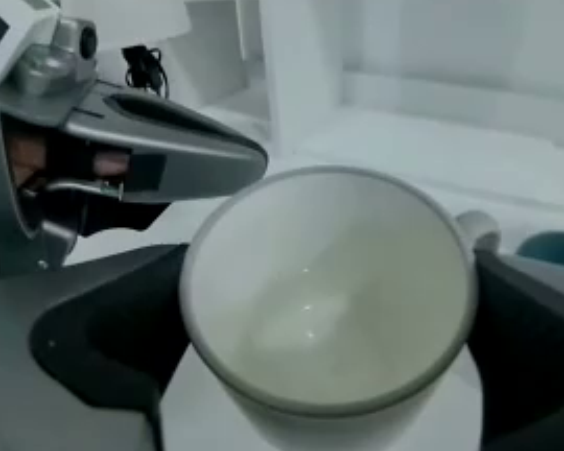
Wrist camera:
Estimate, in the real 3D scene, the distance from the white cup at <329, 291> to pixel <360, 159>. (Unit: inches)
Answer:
15.6 in
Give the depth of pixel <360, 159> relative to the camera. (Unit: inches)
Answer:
17.9 in
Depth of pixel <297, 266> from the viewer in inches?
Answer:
3.6 in
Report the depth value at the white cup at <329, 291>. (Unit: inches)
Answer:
3.5 in
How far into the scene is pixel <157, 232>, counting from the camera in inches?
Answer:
15.5 in
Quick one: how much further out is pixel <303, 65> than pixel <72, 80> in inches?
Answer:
12.0 in
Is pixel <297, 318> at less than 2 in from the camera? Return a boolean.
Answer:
false
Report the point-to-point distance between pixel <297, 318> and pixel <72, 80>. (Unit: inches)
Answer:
5.6 in
